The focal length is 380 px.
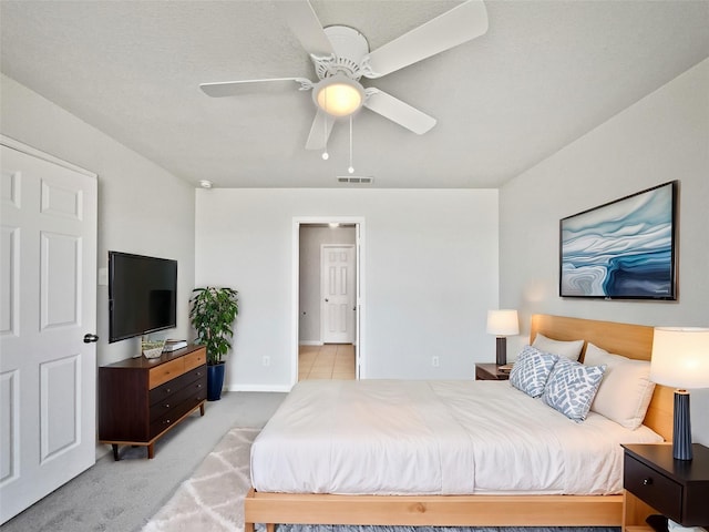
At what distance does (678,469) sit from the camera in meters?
1.62

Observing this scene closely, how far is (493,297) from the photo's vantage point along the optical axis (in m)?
4.71

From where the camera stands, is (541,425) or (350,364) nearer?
(541,425)

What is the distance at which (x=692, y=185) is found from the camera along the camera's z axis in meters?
2.03

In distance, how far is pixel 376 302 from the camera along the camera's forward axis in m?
4.73

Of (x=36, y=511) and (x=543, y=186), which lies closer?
(x=36, y=511)

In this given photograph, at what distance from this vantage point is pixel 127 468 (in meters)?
2.76

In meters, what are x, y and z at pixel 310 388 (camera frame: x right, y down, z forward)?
(-0.33, 0.93, 2.85)

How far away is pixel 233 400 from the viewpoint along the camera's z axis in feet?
14.1

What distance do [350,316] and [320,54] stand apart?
6.69 m

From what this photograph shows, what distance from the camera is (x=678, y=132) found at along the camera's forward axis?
6.95ft

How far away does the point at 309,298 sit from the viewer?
26.6ft

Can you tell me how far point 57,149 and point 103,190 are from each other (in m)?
0.50

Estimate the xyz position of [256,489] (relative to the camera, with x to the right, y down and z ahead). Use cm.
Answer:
(-51, 116, 195)

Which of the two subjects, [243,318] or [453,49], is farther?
[243,318]

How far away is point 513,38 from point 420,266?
3.14 metres

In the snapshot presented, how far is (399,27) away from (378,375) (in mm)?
3857

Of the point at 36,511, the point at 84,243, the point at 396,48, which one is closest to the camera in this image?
the point at 396,48

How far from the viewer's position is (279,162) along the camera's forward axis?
3.73 m

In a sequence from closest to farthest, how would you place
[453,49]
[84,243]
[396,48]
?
[396,48], [453,49], [84,243]

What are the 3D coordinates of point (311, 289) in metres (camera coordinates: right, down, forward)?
(-0.92, 0.51, 8.11)

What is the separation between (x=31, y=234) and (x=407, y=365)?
3.84 m

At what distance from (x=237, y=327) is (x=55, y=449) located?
2391mm
